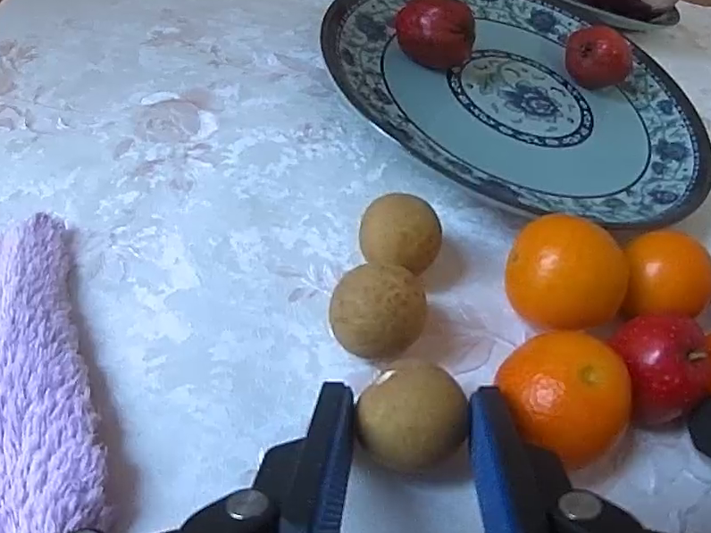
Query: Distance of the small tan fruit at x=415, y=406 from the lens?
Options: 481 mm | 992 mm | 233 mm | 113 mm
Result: 113 mm
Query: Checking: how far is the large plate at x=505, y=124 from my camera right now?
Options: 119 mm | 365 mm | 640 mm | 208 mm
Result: 208 mm
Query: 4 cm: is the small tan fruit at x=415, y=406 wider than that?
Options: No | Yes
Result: No
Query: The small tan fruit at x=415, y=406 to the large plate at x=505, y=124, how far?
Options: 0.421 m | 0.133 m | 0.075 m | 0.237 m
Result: 0.133 m
